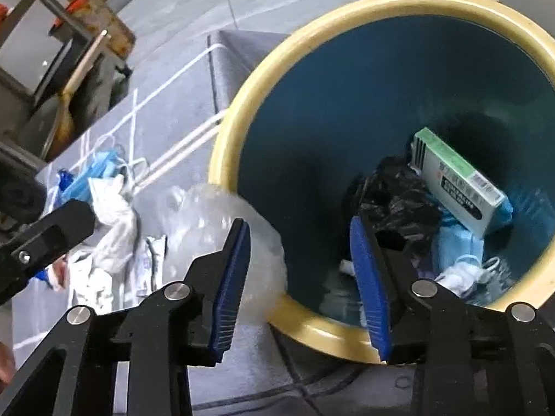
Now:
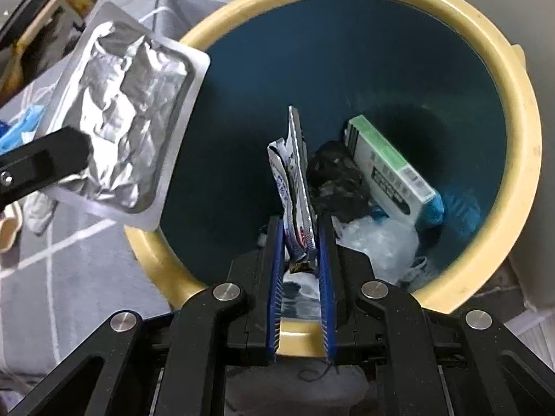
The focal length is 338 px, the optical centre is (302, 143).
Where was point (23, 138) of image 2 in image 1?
[92, 185]
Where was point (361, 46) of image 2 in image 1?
[418, 63]
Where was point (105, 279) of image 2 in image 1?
hidden
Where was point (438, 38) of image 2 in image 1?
[492, 47]
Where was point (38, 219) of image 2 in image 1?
[117, 259]
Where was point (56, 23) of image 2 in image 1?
[99, 68]
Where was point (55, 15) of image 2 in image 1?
[97, 60]
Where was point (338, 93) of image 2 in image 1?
[400, 110]
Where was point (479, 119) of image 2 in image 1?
[540, 120]
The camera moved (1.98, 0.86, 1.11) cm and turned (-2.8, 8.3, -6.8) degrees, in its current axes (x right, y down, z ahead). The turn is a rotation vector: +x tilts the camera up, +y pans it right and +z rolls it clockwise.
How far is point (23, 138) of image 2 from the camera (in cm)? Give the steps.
Same point in image 1: (92, 185)
Lens distortion: too large to triangulate
Estimated depth ≈ 27.0 cm
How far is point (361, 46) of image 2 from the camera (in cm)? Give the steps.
Same point in image 1: (418, 63)
Lens distortion: too large to triangulate
Estimated depth ≈ 28.3 cm
